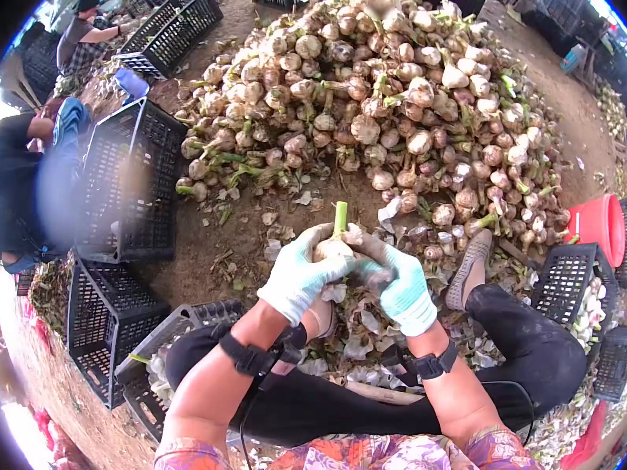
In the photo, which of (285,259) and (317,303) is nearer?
(285,259)

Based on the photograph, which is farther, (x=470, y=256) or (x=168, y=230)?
(x=168, y=230)

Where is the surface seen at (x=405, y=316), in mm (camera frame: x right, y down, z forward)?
(102, 91, 245)

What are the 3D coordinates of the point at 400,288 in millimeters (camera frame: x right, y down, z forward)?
(96, 59, 250)

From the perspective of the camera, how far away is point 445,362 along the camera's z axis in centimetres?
22.2

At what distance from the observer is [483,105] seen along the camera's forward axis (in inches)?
15.55

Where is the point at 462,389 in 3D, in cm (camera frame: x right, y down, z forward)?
(17.9, 18.7, 20.6)

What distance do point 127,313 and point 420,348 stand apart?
2.099 ft

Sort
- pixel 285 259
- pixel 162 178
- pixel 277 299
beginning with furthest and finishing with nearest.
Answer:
1. pixel 162 178
2. pixel 285 259
3. pixel 277 299

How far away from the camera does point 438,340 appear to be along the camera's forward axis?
0.237 meters

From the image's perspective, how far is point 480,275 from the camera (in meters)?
0.483

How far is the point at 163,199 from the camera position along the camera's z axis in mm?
601

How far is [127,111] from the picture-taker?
0.482 meters

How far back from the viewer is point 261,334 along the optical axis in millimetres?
236

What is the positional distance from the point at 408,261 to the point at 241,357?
212 mm

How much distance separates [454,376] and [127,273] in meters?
0.899

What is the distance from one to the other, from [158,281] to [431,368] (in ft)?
2.492

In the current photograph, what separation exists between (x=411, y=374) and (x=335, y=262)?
0.631 feet

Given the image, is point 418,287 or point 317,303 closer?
point 418,287

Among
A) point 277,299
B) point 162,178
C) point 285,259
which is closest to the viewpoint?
point 277,299

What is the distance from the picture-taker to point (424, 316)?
0.798ft

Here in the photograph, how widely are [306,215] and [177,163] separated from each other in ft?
1.441

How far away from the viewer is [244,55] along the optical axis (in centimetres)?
55.8
